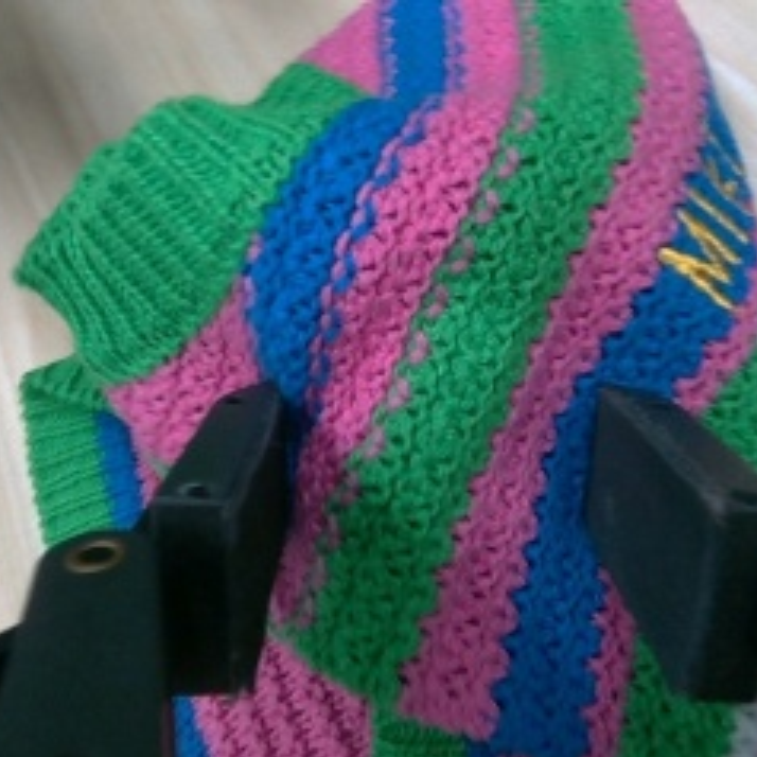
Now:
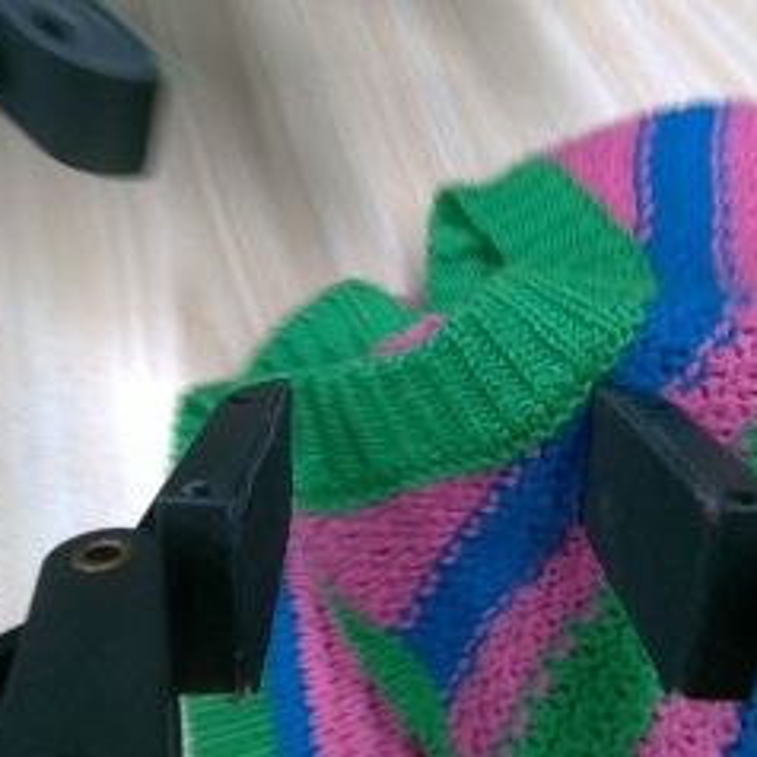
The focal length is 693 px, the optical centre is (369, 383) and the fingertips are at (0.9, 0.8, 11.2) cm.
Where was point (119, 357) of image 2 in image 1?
out of view
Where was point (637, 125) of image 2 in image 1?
[379, 4]
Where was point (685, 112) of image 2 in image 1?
out of view
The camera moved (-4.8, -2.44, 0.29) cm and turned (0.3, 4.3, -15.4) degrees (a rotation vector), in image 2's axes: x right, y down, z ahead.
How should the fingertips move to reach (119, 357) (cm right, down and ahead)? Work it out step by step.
Same point in image 1: out of view, so can't triangulate
Estimated depth ≈ 16.6 cm
Right of the camera = (x - centre x) * depth / focal length = (119 - 369) * 16.6 / 693 = -6.0 cm
Down from the camera = (y - centre y) * depth / focal length = (357 - 383) * 16.6 / 693 = -0.6 cm
Offset = (right, down, depth) - fingertips = (-6.0, -0.6, 16.6) - (0.9, 0.8, 11.2) = (-6.9, -1.4, 5.4) cm
Between the fingers? no
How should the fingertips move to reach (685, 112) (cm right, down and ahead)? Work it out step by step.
Same point in image 1: out of view, so can't triangulate
Estimated depth ≈ 14.3 cm
Right of the camera = (x - centre x) * depth / focal length = (685 - 369) * 14.3 / 693 = 6.5 cm
Down from the camera = (y - centre y) * depth / focal length = (112 - 383) * 14.3 / 693 = -5.6 cm
Offset = (right, down, depth) - fingertips = (6.5, -5.6, 14.3) - (0.9, 0.8, 11.2) = (5.6, -6.4, 3.1) cm
Between the fingers? no
